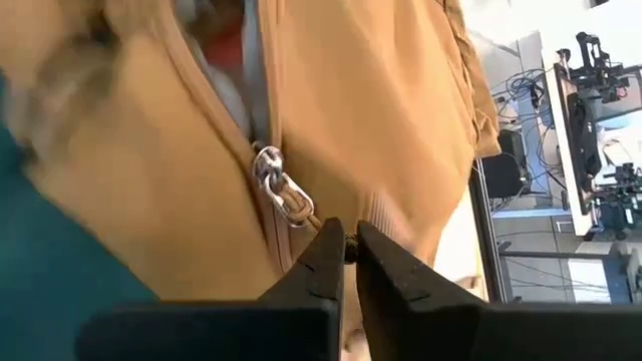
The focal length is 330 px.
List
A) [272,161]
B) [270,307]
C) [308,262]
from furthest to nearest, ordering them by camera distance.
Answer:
[272,161] → [308,262] → [270,307]

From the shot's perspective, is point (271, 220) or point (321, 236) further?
point (271, 220)

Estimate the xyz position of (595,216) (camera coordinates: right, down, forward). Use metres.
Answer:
(1.919, 0.258, 2.238)

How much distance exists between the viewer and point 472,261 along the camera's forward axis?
0.546 m

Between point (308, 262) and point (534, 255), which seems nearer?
point (308, 262)

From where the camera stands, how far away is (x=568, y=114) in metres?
2.205

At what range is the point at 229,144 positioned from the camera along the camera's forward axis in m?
0.124

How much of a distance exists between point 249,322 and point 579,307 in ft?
0.115

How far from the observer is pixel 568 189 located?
83.52 inches

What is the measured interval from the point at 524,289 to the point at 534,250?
0.357 meters

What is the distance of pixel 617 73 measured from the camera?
7.857 feet

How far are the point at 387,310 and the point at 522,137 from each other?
2933 millimetres

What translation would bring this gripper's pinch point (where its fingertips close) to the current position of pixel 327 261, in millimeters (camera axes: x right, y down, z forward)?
(-9, 0, -35)

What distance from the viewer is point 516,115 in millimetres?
2585

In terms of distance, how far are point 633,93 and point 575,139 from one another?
0.922m

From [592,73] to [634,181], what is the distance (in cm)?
81.7

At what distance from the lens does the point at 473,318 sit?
3.7 centimetres

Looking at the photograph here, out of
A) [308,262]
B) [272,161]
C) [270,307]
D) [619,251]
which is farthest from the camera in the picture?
[619,251]

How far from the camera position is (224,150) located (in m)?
0.124

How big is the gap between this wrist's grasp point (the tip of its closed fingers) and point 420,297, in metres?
0.050

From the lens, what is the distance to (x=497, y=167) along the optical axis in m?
2.383

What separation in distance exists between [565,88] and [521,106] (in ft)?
1.196

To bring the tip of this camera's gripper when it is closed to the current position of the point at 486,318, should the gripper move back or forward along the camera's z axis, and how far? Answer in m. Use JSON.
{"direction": "back", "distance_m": 0.074}

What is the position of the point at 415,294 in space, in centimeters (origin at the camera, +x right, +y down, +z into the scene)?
(1.8, 2.2, 6.1)

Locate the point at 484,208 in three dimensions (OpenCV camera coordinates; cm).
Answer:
(29.5, 5.2, 58.3)

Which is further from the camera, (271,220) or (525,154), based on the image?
(525,154)

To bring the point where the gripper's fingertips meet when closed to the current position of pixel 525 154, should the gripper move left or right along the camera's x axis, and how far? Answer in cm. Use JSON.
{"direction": "right", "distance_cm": 155.8}
